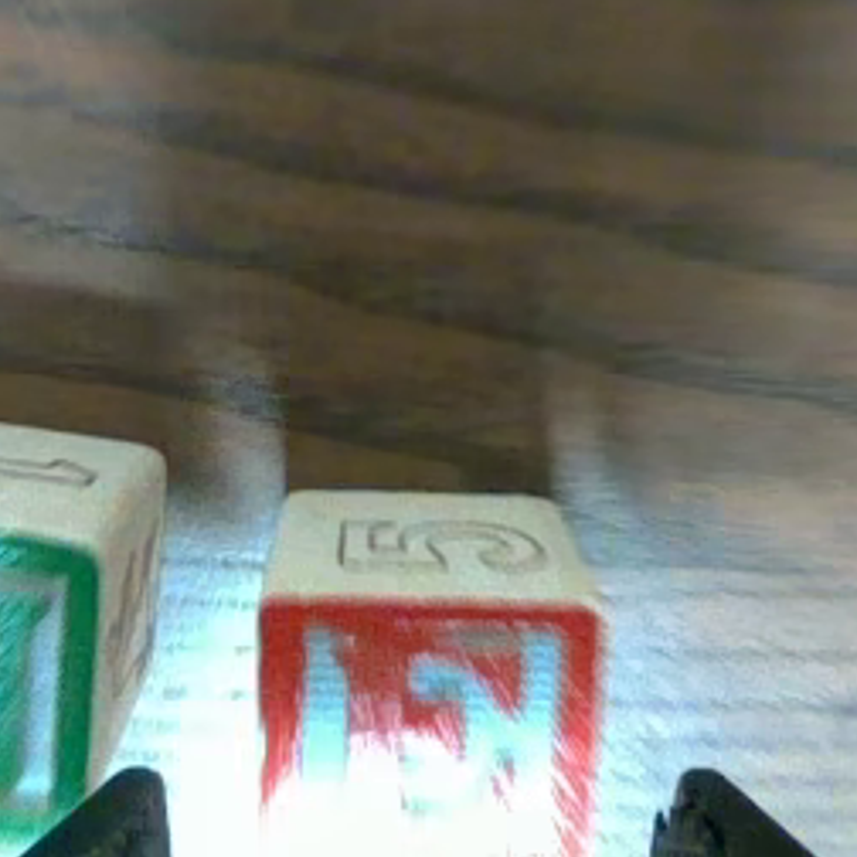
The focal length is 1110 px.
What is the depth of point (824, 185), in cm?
11.6
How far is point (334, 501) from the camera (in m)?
0.118
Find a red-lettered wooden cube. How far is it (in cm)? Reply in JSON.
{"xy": [433, 607], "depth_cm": 9.4}
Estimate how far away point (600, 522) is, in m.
0.124
